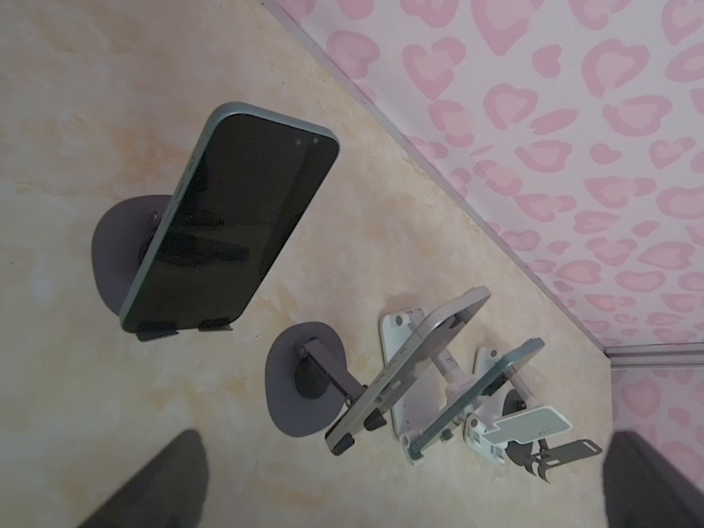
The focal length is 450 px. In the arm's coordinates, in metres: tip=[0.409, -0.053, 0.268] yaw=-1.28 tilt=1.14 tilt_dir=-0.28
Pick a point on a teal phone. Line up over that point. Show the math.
Teal phone: pixel (262, 157)
Spot straight below the gripper: (56, 422)
Offset right in the picture ≈ 0.020 m
Offset up in the picture ≈ 0.112 m
Picture right, in the arm's axes = (cos(yaw), sin(yaw)) = (cos(-1.28), sin(-1.28)) = (0.287, -0.958)
Picture up, in the arm's axes = (-sin(yaw), cos(yaw)) = (0.958, 0.287)
Move = offset right × picture right + offset up × picture up = 0.020 × (0.287, -0.958) + 0.112 × (0.958, 0.287) = (0.113, 0.013) m
Goal = tip + move = (0.409, -0.053) + (0.113, 0.013) = (0.522, -0.040) m
Length of the move = √(0.113² + 0.013²) = 0.114 m
Lined up before moving (within 0.02 m)? 0.114 ≥ 0.02, so no
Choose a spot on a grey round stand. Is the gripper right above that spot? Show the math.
Grey round stand: pixel (302, 399)
Spot straight below the gripper: (56, 422)
Offset right in the picture ≈ 0.164 m
Offset up in the picture ≈ 0.011 m
Picture right, in the arm's axes = (cos(yaw), sin(yaw)) = (cos(-1.28), sin(-1.28)) = (0.287, -0.958)
Picture up, in the arm's axes = (-sin(yaw), cos(yaw)) = (0.958, 0.287)
Move = offset right × picture right + offset up × picture up = 0.164 × (0.287, -0.958) + 0.011 × (0.958, 0.287) = (0.058, -0.154) m
Goal = tip + move = (0.409, -0.053) + (0.058, -0.154) = (0.467, -0.207) m
Length of the move = √(0.058² + (-0.154)²) = 0.165 m
Lined up (within 0.02 m)? 0.165 ≥ 0.02, so no
